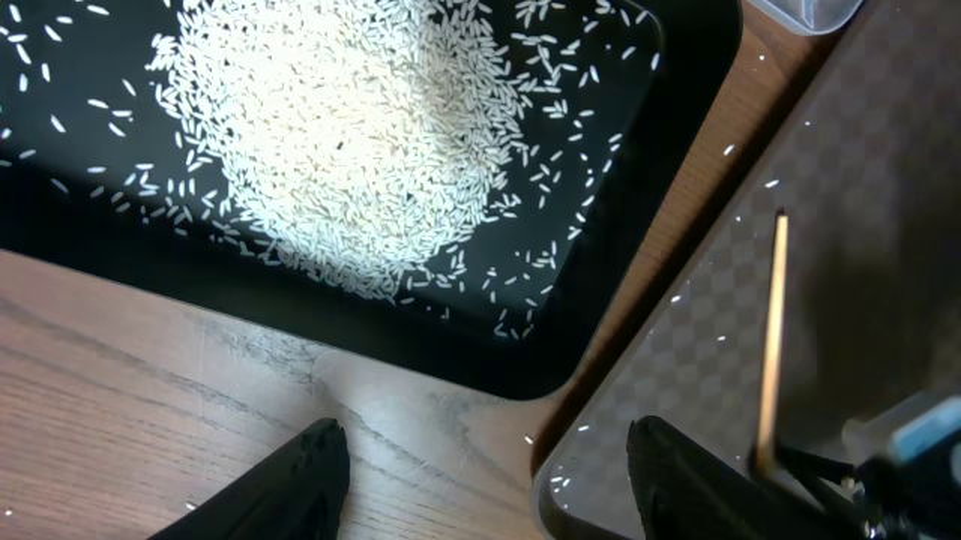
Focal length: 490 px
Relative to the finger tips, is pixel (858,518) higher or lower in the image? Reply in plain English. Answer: In the image, pixel (858,518) appears lower than the finger tips.
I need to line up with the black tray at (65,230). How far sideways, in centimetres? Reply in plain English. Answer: I need to move sideways to line up with the black tray at (65,230), and the move is 16.9 cm to the left.
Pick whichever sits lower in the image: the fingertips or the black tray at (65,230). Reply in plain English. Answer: In the image, the fingertips appear lower than the black tray at (65,230).
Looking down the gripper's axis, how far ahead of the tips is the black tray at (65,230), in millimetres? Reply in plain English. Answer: Along the tool axis, the black tray at (65,230) sits beyond the tool tip by 111 mm.
